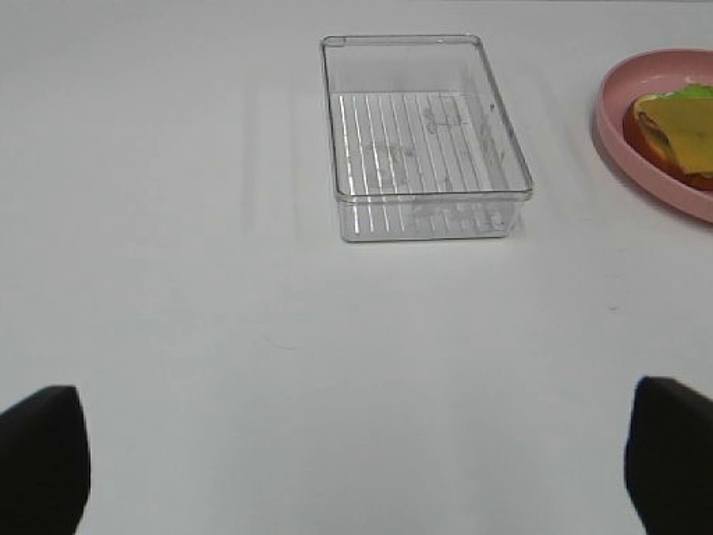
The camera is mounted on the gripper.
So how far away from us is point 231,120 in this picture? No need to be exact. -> 557 mm
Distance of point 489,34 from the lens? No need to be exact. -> 659 mm
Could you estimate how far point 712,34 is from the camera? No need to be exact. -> 676 mm
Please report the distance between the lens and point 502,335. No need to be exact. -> 437 mm
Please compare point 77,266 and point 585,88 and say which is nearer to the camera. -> Point 77,266
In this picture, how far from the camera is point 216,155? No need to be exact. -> 529 mm
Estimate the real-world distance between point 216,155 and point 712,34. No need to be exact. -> 501 mm
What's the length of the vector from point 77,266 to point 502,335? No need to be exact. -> 278 mm
